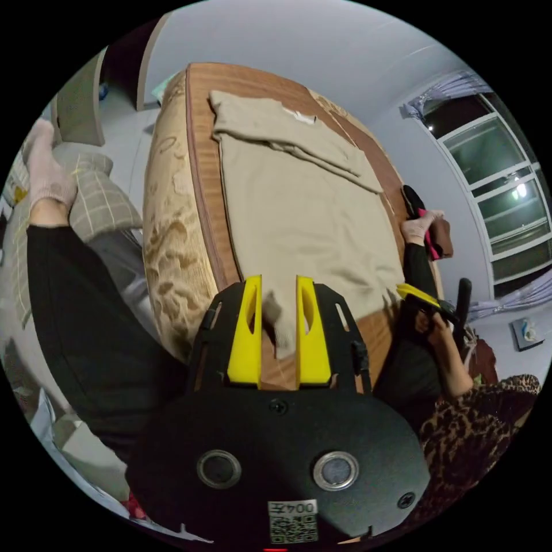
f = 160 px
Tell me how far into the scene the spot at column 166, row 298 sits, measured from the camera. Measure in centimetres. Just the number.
20.1
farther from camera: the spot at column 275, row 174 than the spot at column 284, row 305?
Yes.
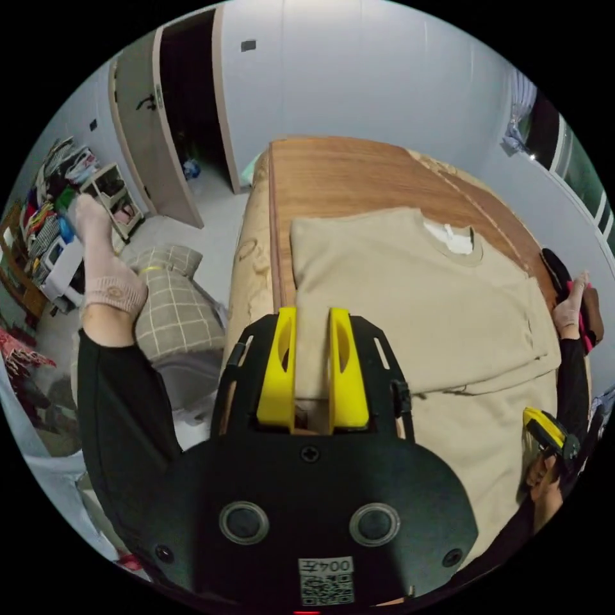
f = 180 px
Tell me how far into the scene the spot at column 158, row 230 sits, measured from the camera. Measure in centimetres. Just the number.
116.6
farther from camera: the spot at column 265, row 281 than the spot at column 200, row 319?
No.
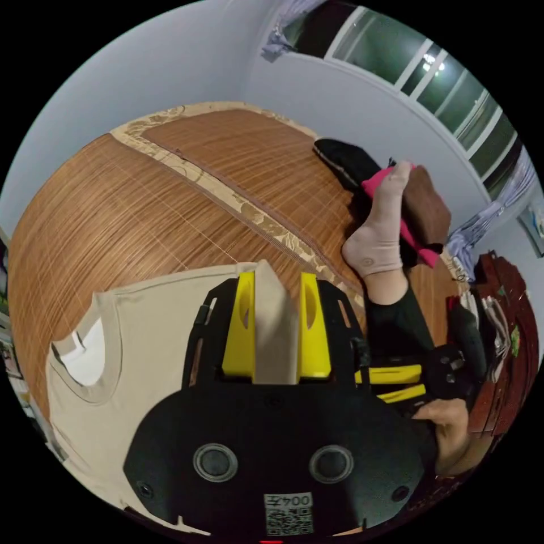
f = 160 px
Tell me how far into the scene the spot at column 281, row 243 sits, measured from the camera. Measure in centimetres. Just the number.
27.0
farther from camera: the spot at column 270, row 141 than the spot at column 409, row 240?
Yes.
